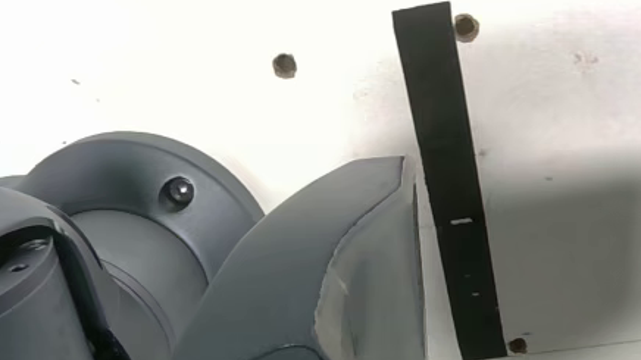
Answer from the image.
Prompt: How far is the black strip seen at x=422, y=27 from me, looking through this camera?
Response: Around 19.4 cm.

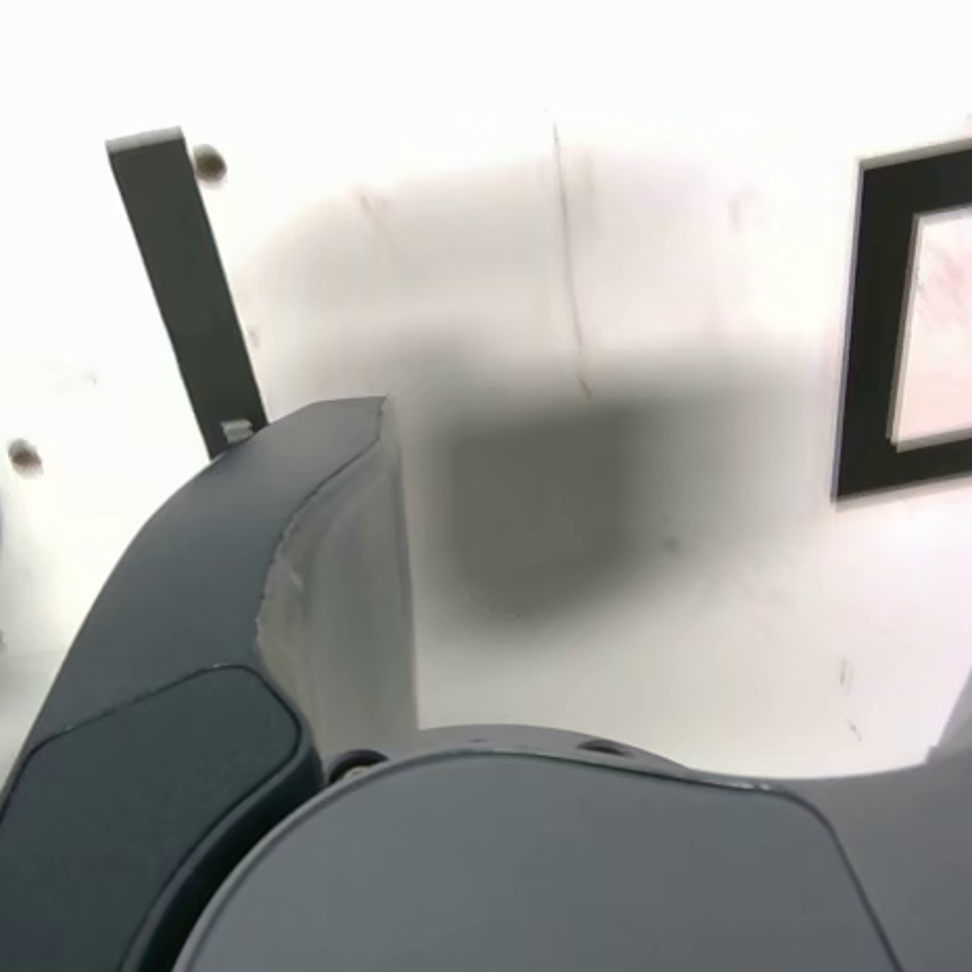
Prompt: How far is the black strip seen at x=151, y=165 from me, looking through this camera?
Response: Around 20.3 cm.

